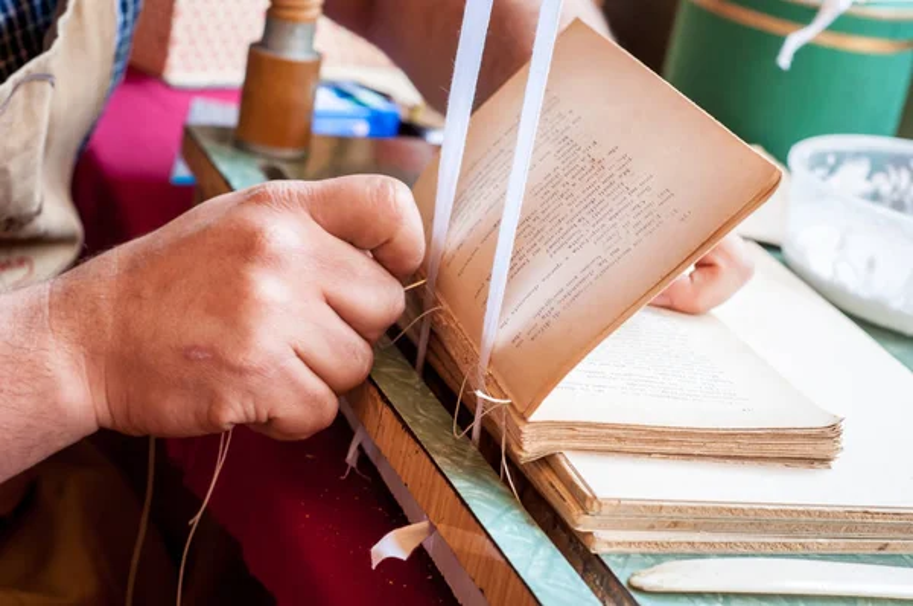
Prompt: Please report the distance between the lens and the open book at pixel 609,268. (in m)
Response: 0.703 metres

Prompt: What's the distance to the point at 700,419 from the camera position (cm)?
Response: 71.4 centimetres

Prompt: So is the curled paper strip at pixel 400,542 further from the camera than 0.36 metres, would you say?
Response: yes

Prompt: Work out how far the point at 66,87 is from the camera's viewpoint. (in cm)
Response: 94.4 centimetres

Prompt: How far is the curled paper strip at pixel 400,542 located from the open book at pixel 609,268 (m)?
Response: 0.160 metres

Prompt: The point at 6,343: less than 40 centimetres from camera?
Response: no

